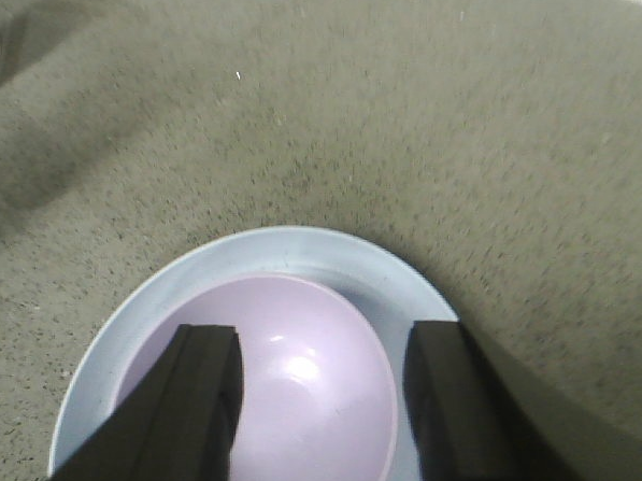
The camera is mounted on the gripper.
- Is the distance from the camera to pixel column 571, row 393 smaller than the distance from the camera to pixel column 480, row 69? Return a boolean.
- true
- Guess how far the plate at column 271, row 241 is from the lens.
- 13.1 in
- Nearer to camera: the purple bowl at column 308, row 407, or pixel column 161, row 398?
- pixel column 161, row 398
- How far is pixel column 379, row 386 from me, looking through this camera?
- 10.1 in
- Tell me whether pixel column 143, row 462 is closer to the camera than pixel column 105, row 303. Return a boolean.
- true
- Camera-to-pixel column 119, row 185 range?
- 16.0 in
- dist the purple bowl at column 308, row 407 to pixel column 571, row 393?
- 5.5 in
